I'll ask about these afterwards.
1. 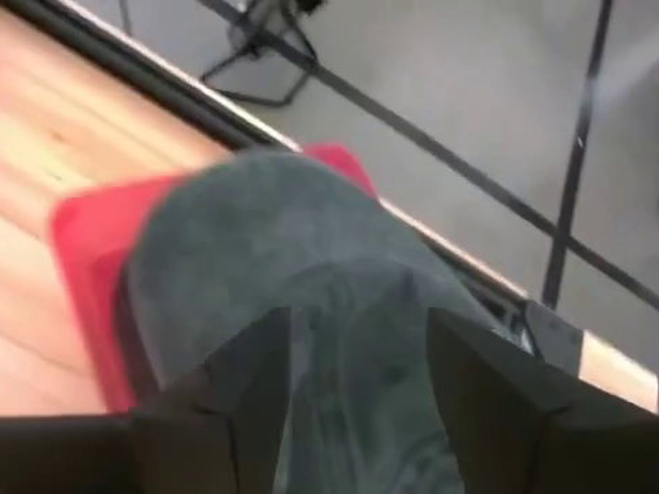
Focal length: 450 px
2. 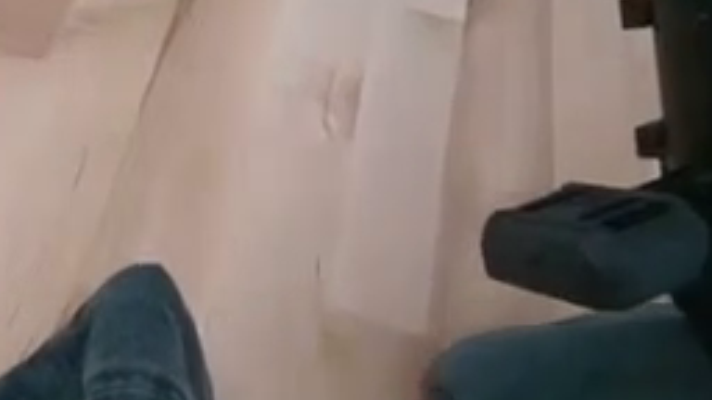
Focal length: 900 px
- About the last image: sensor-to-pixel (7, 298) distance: 12.1 inches
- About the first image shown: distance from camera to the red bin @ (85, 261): 9.0 inches
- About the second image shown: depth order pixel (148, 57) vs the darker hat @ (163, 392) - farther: pixel (148, 57)
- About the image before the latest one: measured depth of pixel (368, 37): 70.0 inches
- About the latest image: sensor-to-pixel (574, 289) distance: 9.9 inches
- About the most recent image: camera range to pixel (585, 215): 10.0 inches
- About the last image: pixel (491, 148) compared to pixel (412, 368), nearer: pixel (412, 368)
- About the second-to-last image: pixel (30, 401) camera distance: 9.5 inches
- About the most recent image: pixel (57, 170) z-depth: 13.7 inches
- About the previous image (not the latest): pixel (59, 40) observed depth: 12.9 inches
